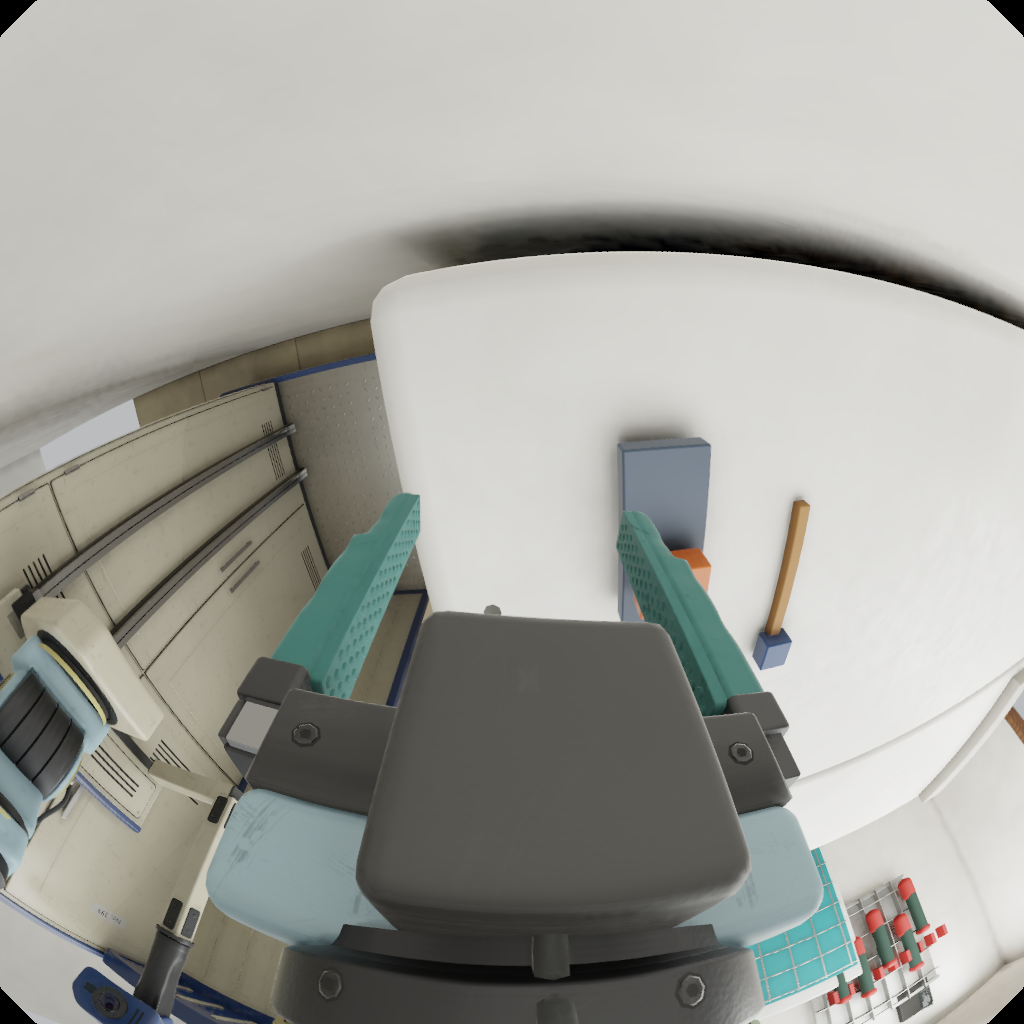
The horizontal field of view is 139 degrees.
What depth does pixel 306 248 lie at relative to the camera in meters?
0.289

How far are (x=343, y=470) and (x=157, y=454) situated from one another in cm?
60.1

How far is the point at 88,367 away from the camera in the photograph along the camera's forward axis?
0.361 m

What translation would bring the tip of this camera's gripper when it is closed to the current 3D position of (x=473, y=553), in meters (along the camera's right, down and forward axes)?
(-0.037, 0.033, 0.197)

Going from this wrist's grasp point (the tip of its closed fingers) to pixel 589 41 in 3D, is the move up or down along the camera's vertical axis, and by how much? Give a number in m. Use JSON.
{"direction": "up", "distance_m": 0.164}

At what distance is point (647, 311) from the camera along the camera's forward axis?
27.7cm

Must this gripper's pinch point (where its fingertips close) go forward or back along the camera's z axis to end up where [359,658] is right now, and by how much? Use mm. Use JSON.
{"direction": "back", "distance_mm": 73}

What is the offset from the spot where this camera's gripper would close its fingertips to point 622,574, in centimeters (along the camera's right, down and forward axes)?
(8.7, 4.8, 16.6)

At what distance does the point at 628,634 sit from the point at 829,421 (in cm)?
38.7

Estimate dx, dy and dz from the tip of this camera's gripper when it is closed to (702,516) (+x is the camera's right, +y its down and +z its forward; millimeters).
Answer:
(147, 0, 141)

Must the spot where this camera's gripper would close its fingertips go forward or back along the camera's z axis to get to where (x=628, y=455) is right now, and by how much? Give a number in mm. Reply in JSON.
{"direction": "forward", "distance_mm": 122}

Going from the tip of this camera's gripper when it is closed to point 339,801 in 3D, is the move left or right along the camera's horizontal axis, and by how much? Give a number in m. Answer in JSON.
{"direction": "left", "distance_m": 0.026}

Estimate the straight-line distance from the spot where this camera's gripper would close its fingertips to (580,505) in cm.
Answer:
18.3

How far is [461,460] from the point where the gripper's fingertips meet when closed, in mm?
173

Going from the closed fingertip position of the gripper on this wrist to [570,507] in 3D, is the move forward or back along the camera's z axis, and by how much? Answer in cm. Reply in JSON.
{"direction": "forward", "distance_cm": 17.6}

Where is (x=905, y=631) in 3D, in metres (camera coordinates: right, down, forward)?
(0.587, 0.178, 0.415)

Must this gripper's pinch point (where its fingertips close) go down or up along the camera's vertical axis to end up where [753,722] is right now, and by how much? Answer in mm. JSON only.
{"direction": "down", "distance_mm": 33}

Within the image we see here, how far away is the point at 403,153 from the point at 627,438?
0.831 ft

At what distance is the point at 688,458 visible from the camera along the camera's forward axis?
0.290 m

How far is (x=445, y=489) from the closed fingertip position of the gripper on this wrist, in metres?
0.183
